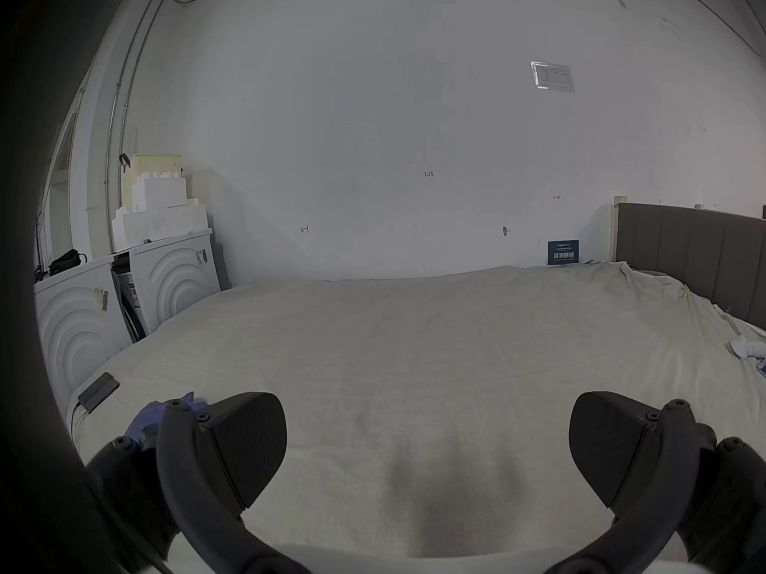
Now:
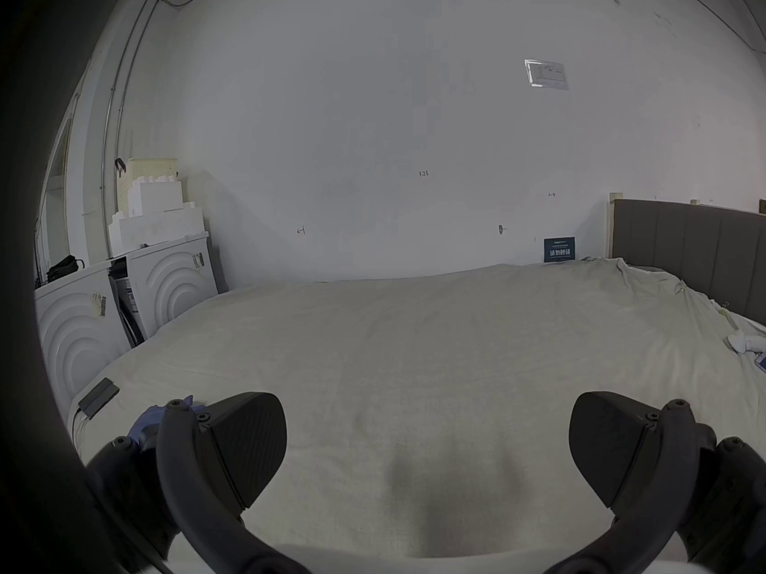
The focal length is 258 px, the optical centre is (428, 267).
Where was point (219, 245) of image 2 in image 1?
[223, 242]
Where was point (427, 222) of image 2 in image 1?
[432, 222]
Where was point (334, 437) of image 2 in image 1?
[336, 436]
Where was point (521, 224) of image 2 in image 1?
[526, 226]
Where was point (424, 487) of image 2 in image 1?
[426, 488]
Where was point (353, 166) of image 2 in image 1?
[358, 166]
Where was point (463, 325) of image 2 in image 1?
[466, 327]
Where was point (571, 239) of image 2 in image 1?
[575, 242]
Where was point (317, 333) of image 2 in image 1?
[319, 332]
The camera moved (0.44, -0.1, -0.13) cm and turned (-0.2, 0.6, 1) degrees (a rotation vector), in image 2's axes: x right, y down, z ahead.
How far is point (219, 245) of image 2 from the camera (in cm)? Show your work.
Same point in image 1: (223, 242)
Lens distortion: too large to triangulate
Depth ~ 122.3 cm
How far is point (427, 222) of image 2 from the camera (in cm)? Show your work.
Same point in image 1: (432, 222)
Lens distortion: small
Without the rotation = (432, 222) rotated by (0.2, -0.6, -1) degrees = (429, 221)
Parallax in x = 429 - 427 = 2 px, too small to triangulate
Depth ~ 117.6 cm
